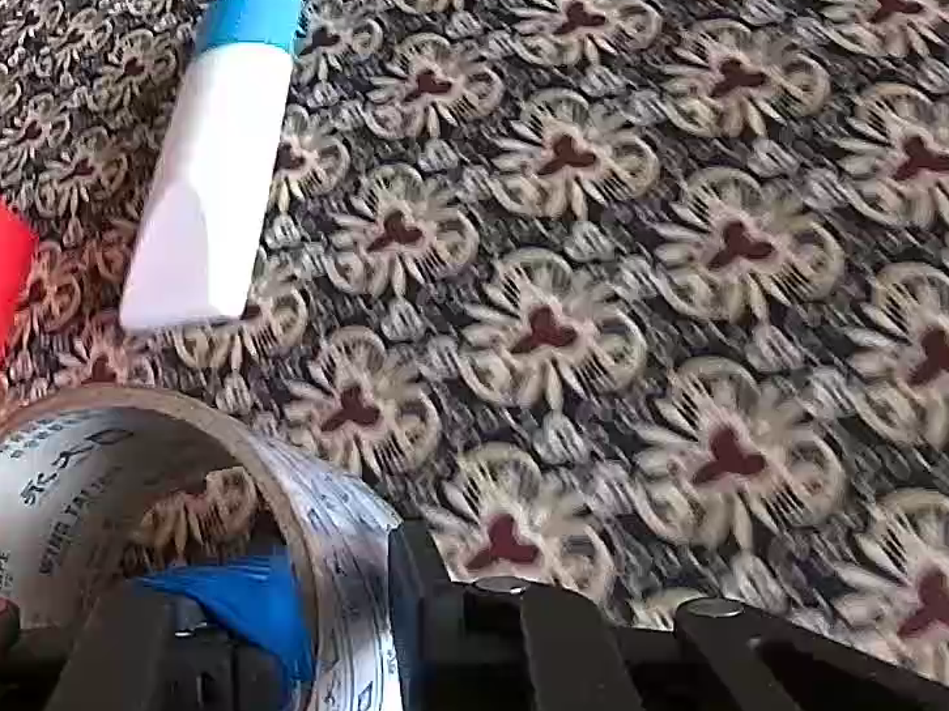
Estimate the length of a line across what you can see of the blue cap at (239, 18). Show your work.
Actual size ≈ 3.1 cm
Edges: (203, 18), (301, 19)
Apparent size = sqrt((301 - 203)^2 + (19 - 18)^2) = 98 px
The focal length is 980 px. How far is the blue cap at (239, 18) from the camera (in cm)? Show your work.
Distance = focal length * actual size / apparent size = 980 * 3.1 / 98 = 31.0 cm
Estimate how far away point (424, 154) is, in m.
0.260
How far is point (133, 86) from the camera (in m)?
0.349
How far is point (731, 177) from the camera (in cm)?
21.3
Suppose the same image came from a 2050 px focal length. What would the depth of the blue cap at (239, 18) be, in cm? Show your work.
Distance = focal length * actual size / apparent size = 2050 * 3.1 / 98 = 64.8 cm
